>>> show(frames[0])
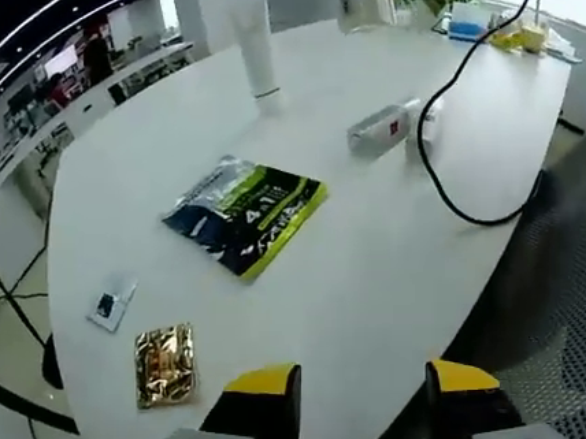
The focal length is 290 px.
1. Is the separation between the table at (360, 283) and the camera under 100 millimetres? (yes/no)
No
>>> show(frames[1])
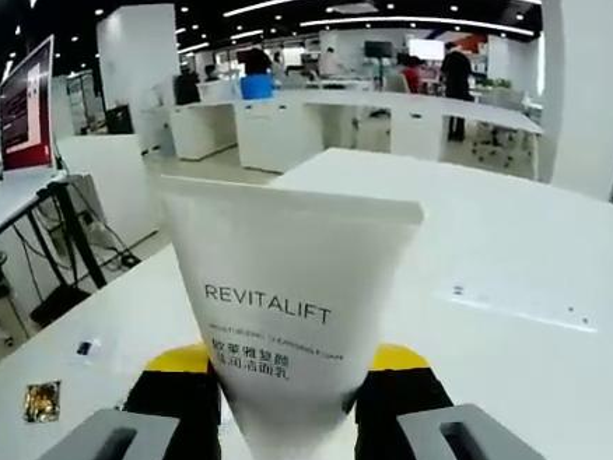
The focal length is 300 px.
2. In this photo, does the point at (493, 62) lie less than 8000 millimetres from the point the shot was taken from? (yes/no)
Yes
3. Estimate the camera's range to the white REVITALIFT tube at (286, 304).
65 millimetres, roughly.
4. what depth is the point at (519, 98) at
Approximately 2544 millimetres.
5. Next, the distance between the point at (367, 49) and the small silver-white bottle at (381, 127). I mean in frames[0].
Close to 489 millimetres.
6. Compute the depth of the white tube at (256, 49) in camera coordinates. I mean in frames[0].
Approximately 358 millimetres.
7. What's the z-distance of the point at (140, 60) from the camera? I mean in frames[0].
Close to 2338 millimetres.
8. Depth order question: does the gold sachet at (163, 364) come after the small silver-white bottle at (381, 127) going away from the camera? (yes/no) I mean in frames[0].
No
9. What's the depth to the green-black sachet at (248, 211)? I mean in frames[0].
About 273 millimetres from the camera.
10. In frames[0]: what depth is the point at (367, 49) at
Around 637 millimetres.
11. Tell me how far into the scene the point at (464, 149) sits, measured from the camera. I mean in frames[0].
Depth: 278 millimetres.
